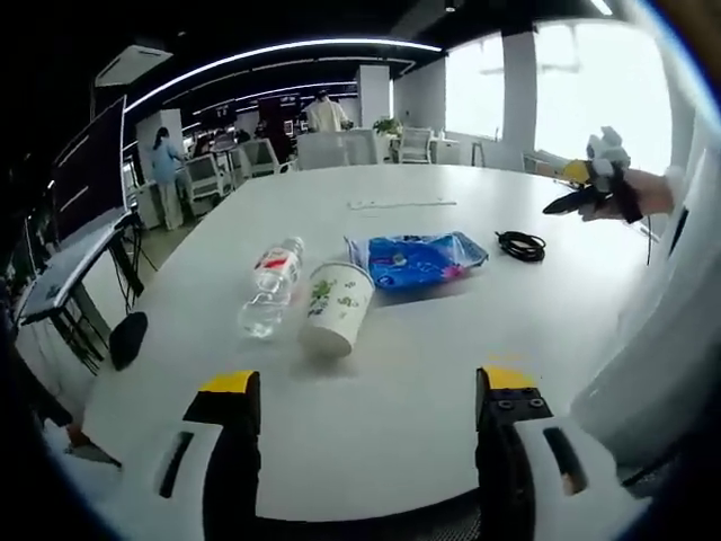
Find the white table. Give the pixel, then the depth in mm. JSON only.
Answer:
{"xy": [394, 373], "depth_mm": 213}

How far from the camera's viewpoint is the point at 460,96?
10.458 ft

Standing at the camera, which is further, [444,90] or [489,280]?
[444,90]

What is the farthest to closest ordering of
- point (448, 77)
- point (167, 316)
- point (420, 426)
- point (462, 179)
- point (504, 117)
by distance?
point (448, 77) > point (504, 117) > point (462, 179) > point (167, 316) > point (420, 426)

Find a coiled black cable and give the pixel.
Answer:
(521, 244)

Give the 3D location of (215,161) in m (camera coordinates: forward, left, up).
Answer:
(2.220, 1.841, 1.284)

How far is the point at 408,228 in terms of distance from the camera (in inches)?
18.76

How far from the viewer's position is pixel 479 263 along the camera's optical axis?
0.334 meters

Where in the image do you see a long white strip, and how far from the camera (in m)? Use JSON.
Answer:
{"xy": [399, 204], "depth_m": 0.588}

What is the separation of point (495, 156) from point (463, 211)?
117.7 cm

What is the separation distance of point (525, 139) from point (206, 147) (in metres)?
3.995

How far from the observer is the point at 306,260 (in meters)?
0.381

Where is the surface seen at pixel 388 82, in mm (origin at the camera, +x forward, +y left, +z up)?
(4571, -480, 4595)

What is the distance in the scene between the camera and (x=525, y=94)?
6.035 feet

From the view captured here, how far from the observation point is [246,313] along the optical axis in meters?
0.238

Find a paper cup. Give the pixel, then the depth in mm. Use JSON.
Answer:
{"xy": [335, 306], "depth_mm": 212}

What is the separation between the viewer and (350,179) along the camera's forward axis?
829 mm

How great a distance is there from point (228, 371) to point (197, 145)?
129.32 inches

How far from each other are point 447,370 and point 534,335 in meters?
0.130

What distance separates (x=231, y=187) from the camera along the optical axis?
275.0 centimetres

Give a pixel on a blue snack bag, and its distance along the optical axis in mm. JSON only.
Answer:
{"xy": [420, 258], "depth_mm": 321}

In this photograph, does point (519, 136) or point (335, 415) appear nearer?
point (335, 415)

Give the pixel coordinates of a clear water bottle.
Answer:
[270, 289]
